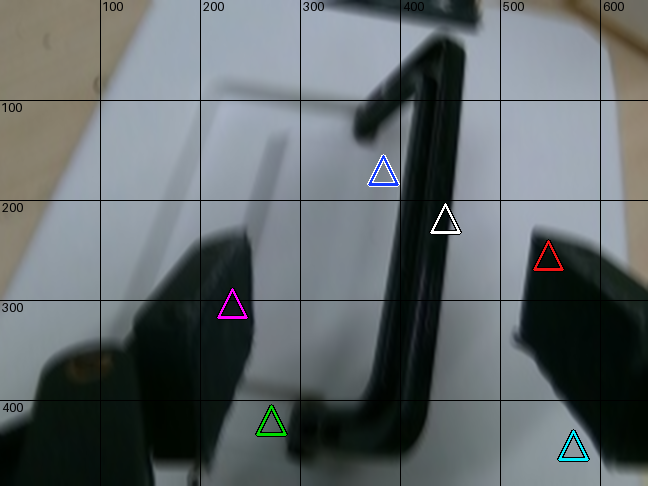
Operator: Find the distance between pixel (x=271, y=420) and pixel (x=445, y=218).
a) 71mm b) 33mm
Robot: a
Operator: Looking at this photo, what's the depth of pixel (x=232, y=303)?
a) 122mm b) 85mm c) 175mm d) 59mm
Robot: b
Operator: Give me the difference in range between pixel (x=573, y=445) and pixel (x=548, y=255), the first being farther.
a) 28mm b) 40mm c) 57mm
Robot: b
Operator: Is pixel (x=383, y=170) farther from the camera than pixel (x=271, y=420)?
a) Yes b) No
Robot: a
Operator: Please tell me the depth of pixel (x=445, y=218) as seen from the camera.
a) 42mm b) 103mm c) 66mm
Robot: b
